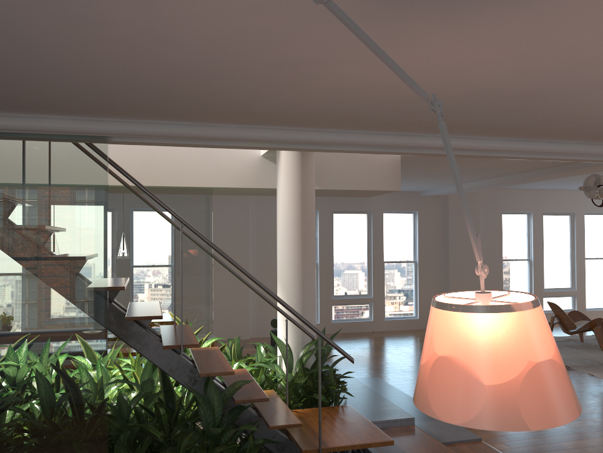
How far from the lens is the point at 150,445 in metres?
3.34

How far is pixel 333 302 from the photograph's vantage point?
10478mm

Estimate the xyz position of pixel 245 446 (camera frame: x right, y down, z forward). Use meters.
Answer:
(-0.32, 1.27, 3.18)

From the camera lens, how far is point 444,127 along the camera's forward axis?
3.77 feet

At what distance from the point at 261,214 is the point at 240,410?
6.99 m

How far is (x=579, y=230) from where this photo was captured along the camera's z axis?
474 inches

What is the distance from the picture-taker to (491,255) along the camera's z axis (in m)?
11.4

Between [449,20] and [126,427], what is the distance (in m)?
2.86

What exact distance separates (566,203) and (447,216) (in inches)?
115

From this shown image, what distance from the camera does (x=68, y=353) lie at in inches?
105

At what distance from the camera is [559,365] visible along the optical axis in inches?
45.2

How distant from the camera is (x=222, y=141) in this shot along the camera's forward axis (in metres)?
2.96

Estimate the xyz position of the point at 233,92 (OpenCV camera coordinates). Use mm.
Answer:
(-268, -531, 2194)

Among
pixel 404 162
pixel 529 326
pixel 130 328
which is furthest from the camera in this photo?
pixel 404 162

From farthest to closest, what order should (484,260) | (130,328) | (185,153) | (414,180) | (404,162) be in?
(484,260), (414,180), (404,162), (185,153), (130,328)

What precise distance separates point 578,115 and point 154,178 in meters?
3.58

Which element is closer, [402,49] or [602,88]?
[402,49]

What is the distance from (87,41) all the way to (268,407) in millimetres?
2594

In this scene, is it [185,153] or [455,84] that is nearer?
[455,84]

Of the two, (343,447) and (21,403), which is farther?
(343,447)

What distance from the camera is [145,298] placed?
5146 mm

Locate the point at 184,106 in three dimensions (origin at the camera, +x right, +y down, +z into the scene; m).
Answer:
(-0.51, -0.52, 2.42)

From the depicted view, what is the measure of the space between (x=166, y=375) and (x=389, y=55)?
8.75ft
